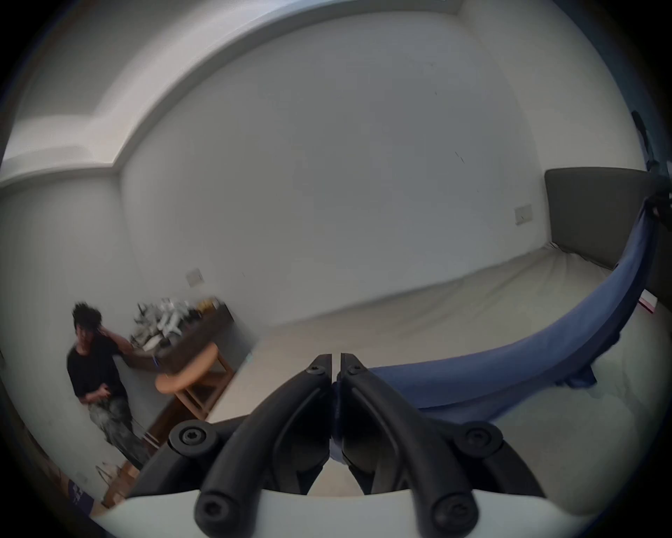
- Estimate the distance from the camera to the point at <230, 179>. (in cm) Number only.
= 92.6
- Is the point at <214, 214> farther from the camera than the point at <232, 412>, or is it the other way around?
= point at <214, 214>
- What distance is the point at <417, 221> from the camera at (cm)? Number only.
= 91.1
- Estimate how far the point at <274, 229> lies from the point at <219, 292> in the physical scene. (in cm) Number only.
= 58.5
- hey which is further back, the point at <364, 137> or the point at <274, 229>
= point at <274, 229>
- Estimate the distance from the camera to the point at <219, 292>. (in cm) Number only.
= 114.8
